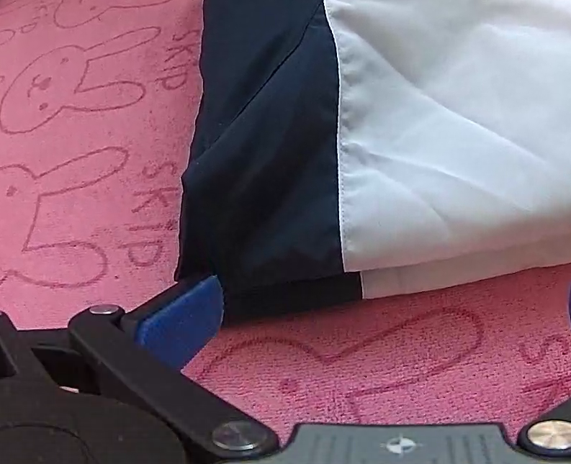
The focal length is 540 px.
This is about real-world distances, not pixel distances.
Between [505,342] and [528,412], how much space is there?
25mm

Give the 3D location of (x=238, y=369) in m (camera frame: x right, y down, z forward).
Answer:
(-0.017, 0.045, 0.175)

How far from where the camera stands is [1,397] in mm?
69

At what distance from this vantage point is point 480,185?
0.157m

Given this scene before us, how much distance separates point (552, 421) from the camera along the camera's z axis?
0.061 metres

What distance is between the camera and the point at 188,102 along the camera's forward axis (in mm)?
257

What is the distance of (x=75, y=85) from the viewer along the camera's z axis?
0.285m

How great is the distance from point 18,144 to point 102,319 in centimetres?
20.7

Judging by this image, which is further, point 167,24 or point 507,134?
point 167,24

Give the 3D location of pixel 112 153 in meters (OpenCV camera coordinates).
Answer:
(-0.083, -0.034, 0.245)

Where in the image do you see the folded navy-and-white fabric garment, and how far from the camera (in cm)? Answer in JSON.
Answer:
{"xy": [438, 57], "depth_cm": 18.2}

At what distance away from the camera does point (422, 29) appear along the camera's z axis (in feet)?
0.604

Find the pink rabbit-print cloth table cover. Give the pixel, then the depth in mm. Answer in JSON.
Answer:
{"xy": [41, 129], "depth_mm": 268}

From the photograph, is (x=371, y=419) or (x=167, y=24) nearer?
(x=371, y=419)

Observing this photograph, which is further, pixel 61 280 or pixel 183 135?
pixel 183 135

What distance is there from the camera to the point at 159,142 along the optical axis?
24.4cm

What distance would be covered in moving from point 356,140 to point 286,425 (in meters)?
0.095

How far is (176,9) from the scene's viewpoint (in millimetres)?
315

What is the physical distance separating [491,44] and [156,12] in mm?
222
